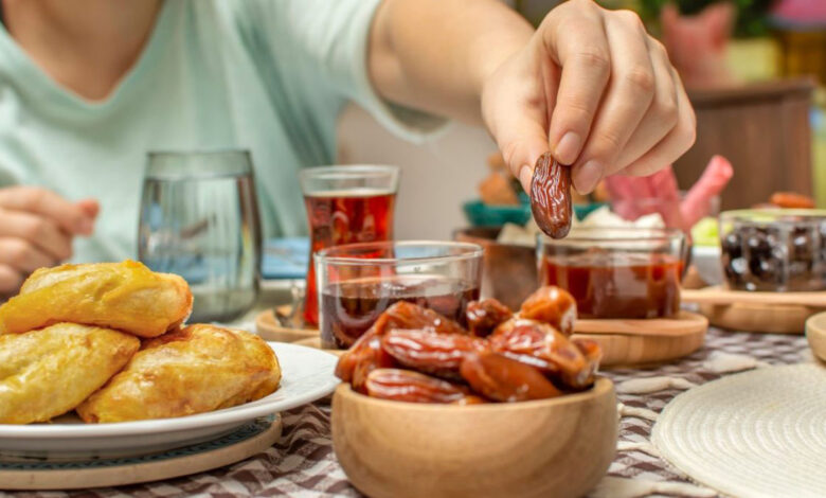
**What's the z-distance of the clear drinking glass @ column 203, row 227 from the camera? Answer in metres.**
0.894 m

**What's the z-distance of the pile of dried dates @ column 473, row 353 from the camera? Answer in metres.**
0.523 m

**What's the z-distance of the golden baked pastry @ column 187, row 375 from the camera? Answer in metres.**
0.570 m

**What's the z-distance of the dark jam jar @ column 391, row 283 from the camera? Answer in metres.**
0.692 m

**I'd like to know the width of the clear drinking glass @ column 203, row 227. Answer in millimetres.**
80 mm

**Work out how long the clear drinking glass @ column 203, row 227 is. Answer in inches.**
4.4 in

